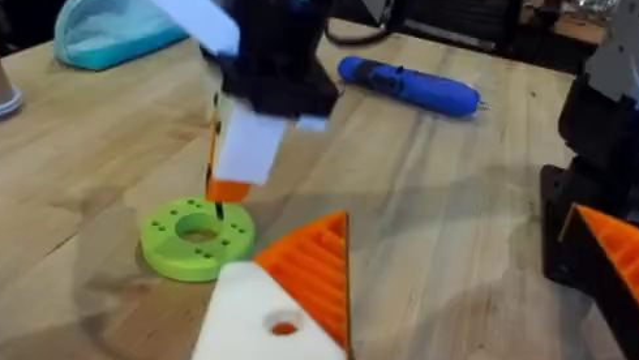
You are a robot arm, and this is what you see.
Q: Estimate how far from the lens pixel (34,54) is. Give it in cm. A rough figure will do.
A: 67 cm
Q: How far would I have to move to get from pixel (137,17) to pixel (479,252) in a straight line? Give it in cm. A rough figure will do.
A: 56 cm
Q: Pixel (432,94) to pixel (274,354), how far? Give it in cm. A rough figure will do.
A: 59 cm
Q: Given 100 cm, is pixel (159,116) nearer the camera than that?
A: yep
Q: What's the range from the camera to pixel (137,17)? Give it in cm. A rough figure will do.
A: 69 cm
Q: What is the true 3D distance from pixel (226,231) to pixel (34,54)? Give it in cm. A rough figure will do.
A: 47 cm
